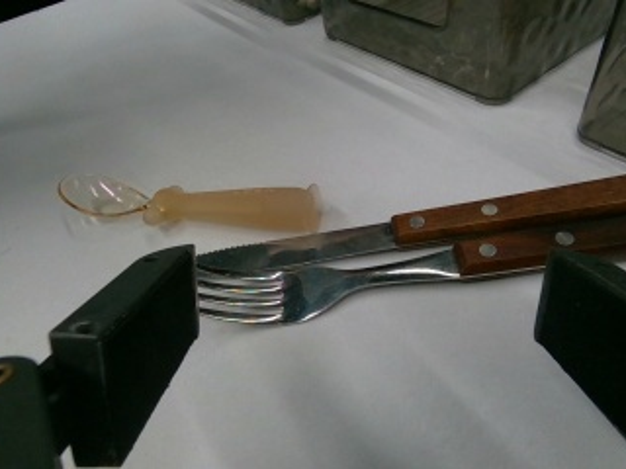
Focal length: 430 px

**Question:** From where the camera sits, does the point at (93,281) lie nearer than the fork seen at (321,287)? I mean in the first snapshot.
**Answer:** No.

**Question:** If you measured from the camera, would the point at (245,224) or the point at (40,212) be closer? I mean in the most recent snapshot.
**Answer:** point at (245,224)

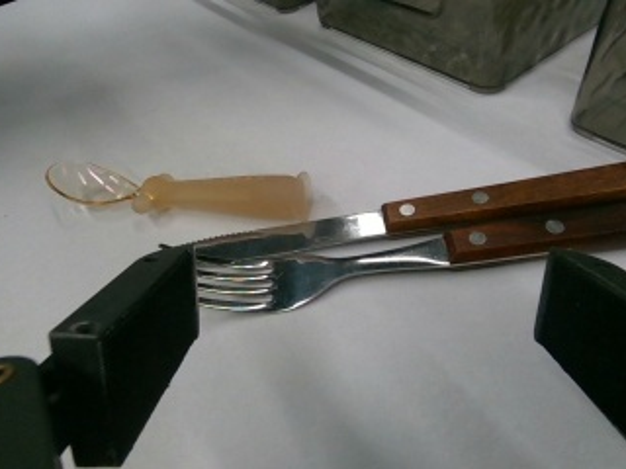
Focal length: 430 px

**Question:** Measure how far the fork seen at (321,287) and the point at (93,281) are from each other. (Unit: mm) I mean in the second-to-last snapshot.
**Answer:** 102

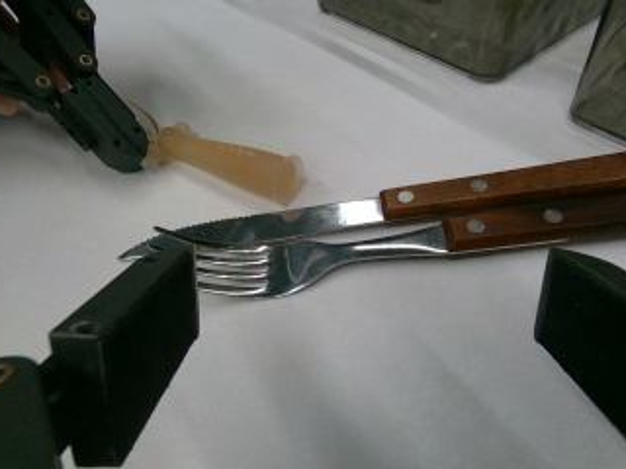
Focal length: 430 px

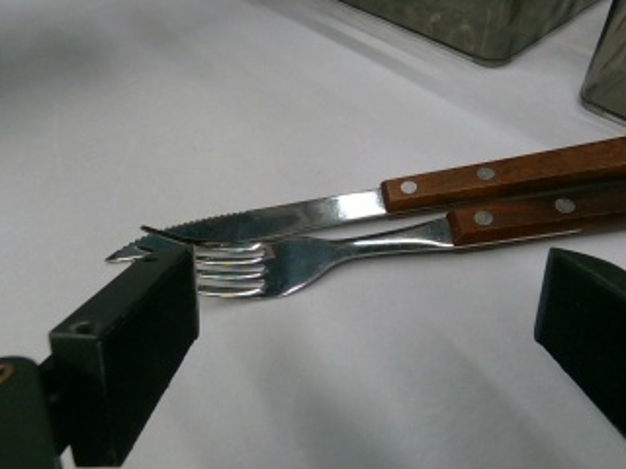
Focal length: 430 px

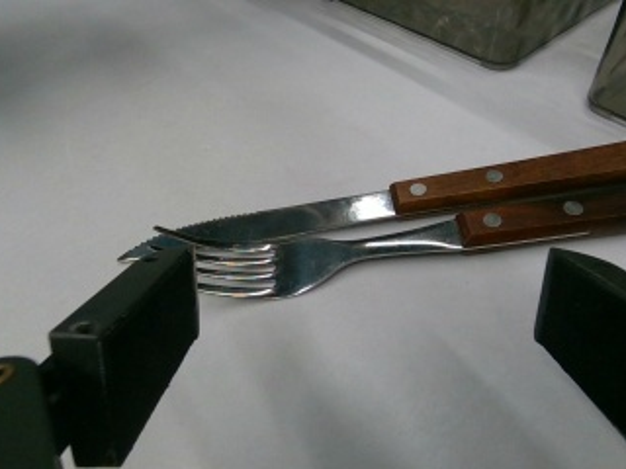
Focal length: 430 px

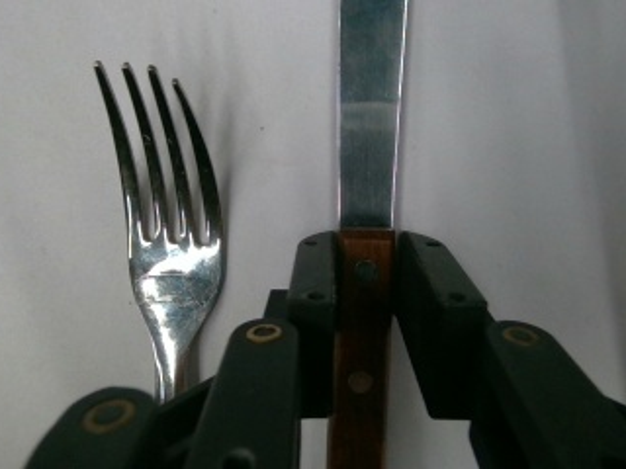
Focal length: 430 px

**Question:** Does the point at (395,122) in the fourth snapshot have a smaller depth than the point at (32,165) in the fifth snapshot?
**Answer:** Yes.

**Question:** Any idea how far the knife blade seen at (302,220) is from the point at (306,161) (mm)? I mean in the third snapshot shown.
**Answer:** 38

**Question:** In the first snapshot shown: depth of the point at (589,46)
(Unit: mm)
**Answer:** 235

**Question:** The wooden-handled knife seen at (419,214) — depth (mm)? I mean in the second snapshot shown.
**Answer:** 159

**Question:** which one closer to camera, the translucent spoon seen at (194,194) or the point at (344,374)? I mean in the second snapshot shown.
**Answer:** point at (344,374)

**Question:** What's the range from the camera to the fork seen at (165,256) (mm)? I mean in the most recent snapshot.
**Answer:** 107

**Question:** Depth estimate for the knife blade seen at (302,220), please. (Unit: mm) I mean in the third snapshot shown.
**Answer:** 169

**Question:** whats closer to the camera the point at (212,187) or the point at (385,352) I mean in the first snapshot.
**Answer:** point at (385,352)

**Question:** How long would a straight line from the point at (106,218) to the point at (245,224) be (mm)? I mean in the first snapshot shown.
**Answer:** 78

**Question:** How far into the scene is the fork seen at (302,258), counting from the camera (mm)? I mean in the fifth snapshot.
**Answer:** 150

